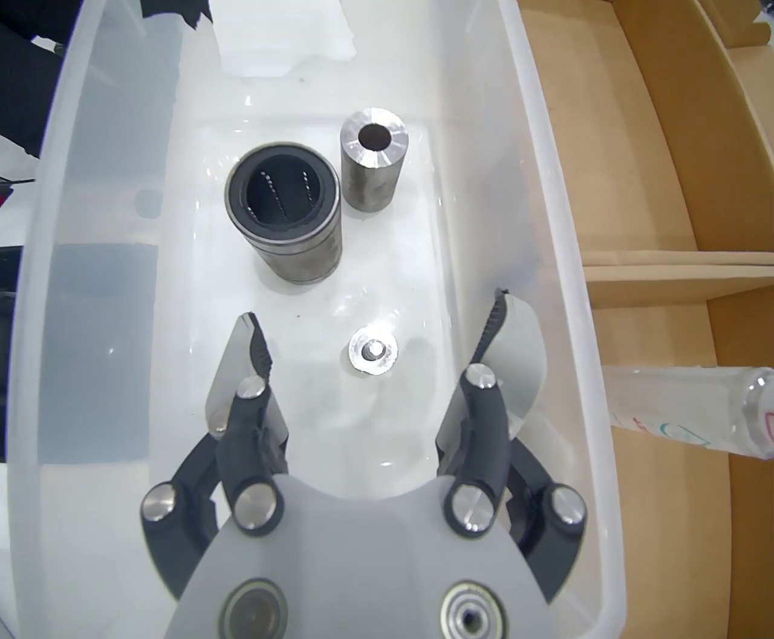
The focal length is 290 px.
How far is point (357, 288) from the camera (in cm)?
19.5
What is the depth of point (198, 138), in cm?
20.0
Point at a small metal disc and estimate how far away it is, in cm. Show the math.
Pixel: (372, 347)
Endpoints: (350, 342), (396, 358)
Size in the image = sqrt((396 - 350)^2 + (358 - 342)^2) = 49 px
True size: about 3.2 cm
Distance from the camera = focal length * true size / size in the image = 290 * 3.2 / 49 = 18.9 cm
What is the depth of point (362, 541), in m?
0.05
